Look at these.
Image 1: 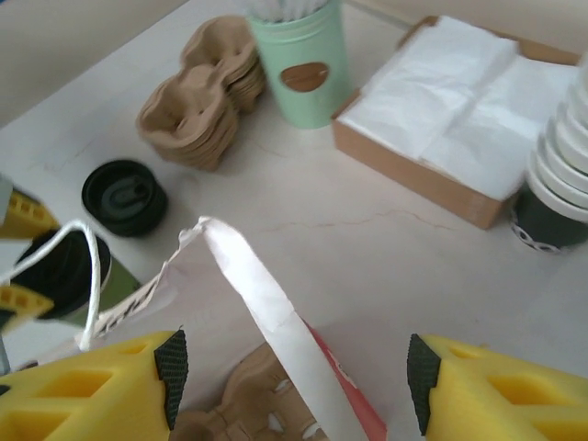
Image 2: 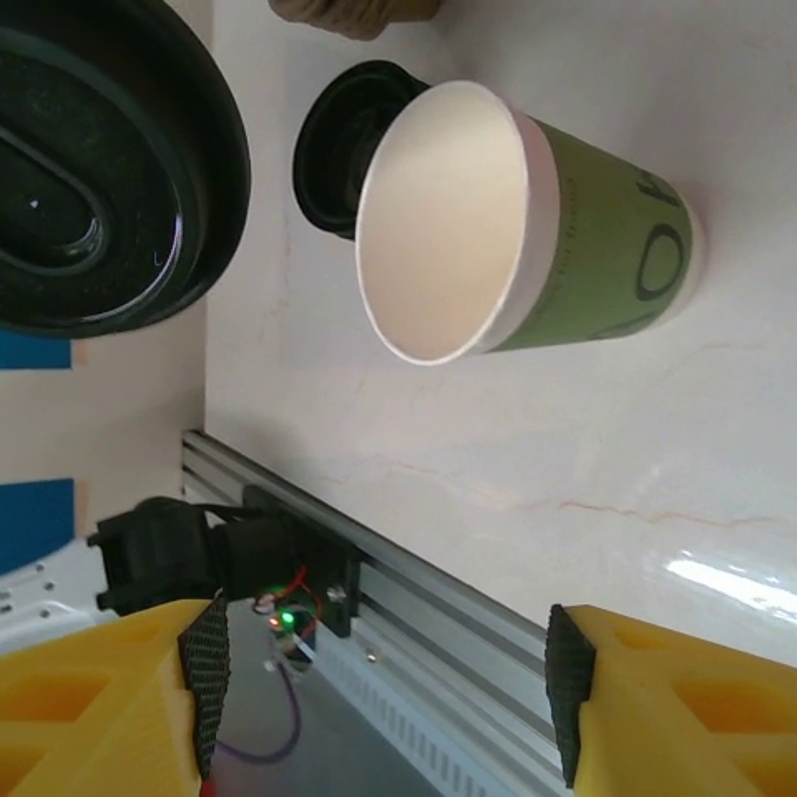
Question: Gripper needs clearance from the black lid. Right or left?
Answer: right

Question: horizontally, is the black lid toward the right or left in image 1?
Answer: left

